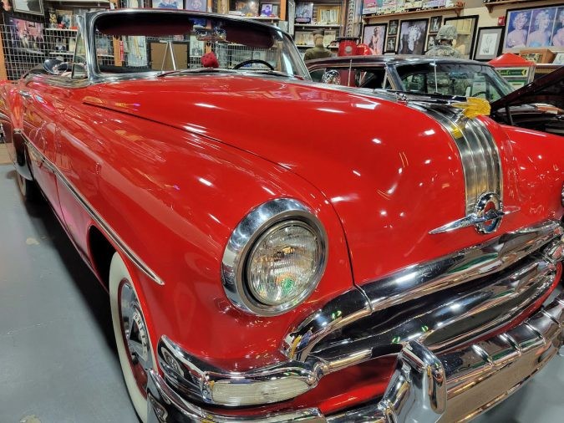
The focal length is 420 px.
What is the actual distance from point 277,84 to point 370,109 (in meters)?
0.58

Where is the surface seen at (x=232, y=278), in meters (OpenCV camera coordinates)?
(-0.09, 0.13, 0.79)

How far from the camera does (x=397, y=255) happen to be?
1023mm

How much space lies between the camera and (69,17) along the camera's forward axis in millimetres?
5312

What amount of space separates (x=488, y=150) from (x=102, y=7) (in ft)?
18.8

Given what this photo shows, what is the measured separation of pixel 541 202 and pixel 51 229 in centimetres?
288

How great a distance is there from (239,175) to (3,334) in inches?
58.1

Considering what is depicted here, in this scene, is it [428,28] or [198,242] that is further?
[428,28]

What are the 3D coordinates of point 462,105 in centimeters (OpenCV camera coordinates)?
(54, -32, 127)

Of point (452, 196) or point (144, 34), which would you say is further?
point (144, 34)

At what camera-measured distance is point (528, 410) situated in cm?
151

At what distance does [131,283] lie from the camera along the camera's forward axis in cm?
115

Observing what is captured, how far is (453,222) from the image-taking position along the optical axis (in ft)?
3.61

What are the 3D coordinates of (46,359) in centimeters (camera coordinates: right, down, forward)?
(-92, 58, 164)

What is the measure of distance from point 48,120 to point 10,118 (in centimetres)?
151

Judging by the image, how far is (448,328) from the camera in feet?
3.46

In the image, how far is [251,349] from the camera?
864 mm

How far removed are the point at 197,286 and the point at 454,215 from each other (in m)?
0.70

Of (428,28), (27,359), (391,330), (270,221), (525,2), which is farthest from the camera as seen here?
(428,28)

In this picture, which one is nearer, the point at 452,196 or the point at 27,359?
the point at 452,196

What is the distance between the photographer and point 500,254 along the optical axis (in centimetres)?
113

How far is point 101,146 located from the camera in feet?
4.47

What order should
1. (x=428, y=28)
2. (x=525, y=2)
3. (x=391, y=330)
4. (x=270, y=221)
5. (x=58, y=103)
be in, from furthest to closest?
(x=428, y=28)
(x=525, y=2)
(x=58, y=103)
(x=391, y=330)
(x=270, y=221)
